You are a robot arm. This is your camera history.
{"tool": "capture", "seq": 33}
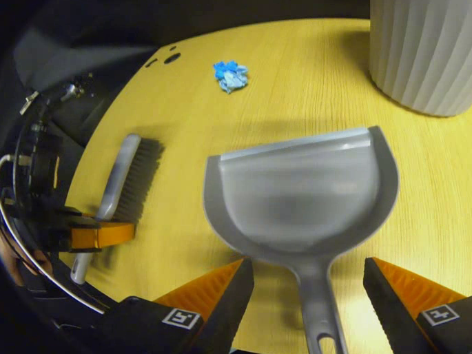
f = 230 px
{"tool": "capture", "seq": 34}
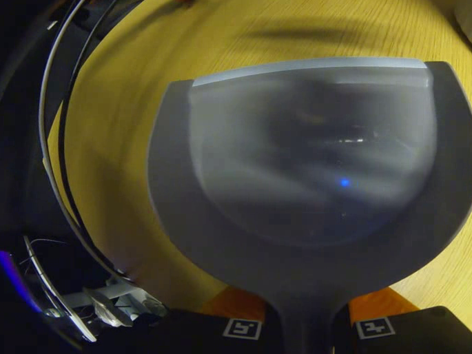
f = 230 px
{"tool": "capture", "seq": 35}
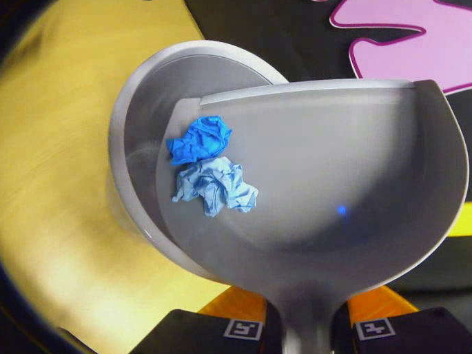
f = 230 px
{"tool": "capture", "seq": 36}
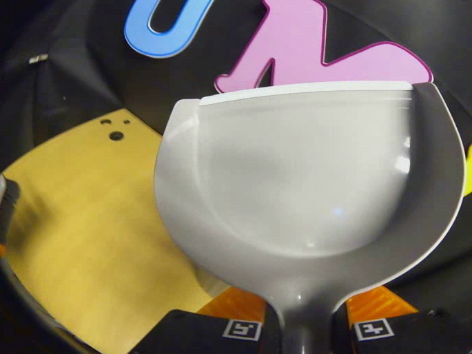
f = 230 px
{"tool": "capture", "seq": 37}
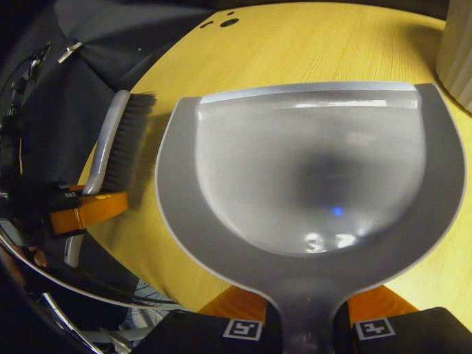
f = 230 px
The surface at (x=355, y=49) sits 22.0cm from the camera.
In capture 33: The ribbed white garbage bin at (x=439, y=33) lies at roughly 8.9cm from the camera.
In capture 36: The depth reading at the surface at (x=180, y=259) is 37.8cm.
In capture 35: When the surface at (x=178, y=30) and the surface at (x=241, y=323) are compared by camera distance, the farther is the surface at (x=178, y=30).
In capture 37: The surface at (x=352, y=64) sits 21.3cm from the camera.
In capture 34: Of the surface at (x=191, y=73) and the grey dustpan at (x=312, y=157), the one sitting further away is the surface at (x=191, y=73).
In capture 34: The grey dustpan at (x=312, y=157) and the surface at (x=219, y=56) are 13.4cm apart.
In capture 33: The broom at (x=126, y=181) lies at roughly 28.0cm from the camera.
